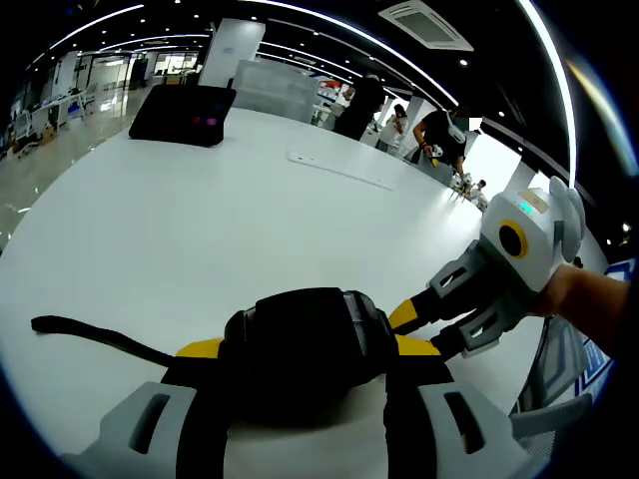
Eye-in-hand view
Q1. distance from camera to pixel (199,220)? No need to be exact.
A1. about 8 in

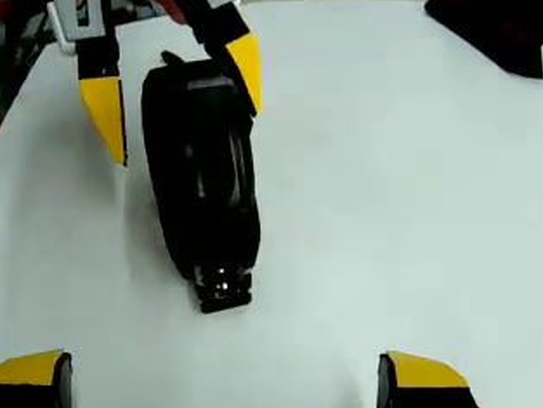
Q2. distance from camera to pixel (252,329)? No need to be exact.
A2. about 6 in

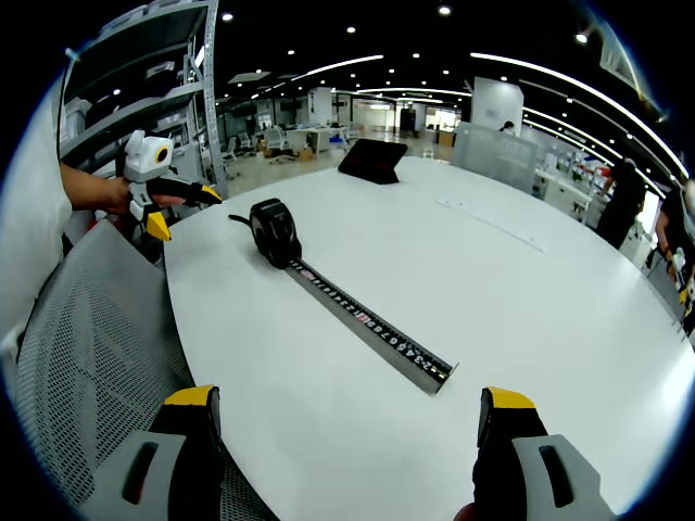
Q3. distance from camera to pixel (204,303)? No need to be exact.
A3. about 10 in

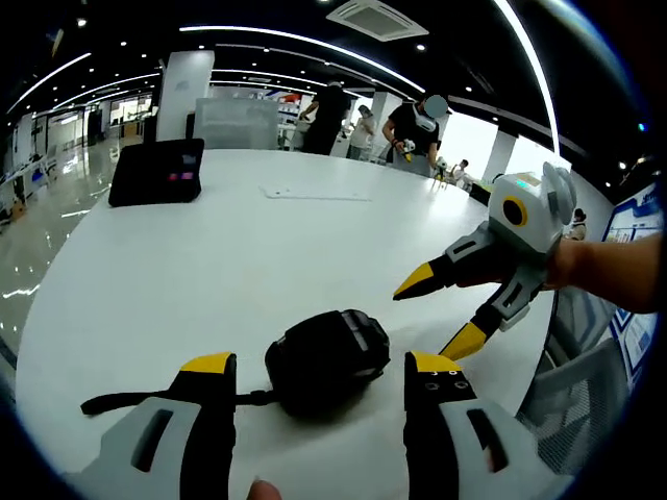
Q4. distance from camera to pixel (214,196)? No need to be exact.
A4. about 17 in

